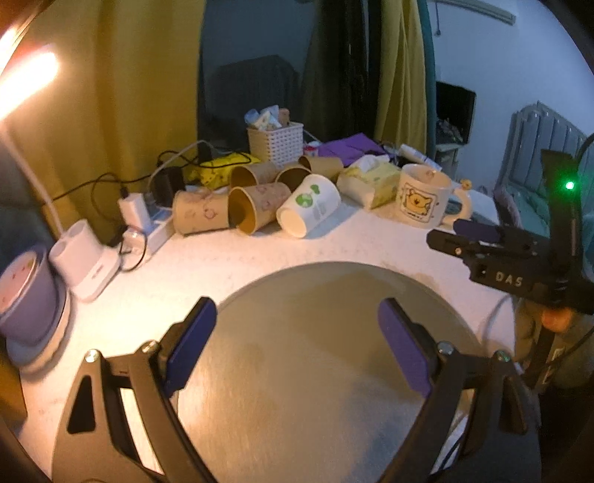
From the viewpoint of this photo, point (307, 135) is 53.5 cm away.
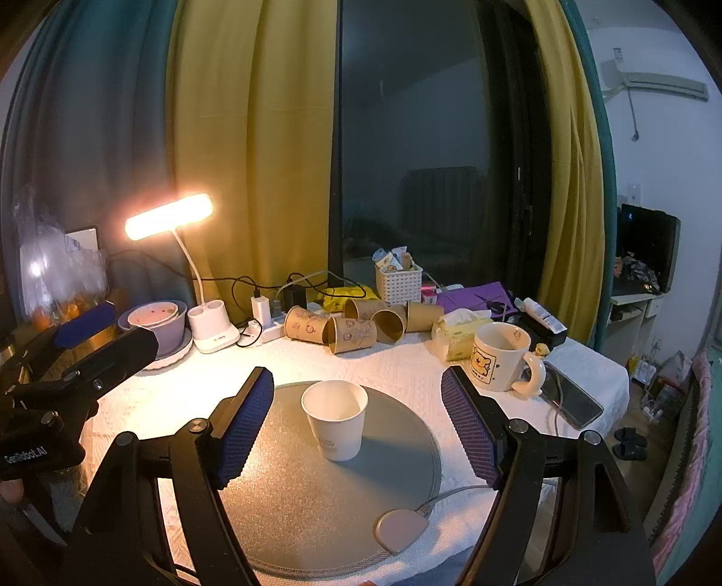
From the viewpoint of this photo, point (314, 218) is 59.5 cm away.
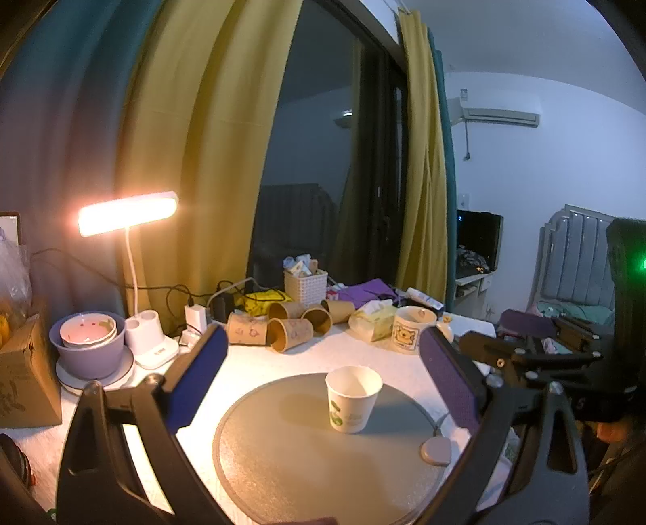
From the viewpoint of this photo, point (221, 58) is 37.6 cm away.
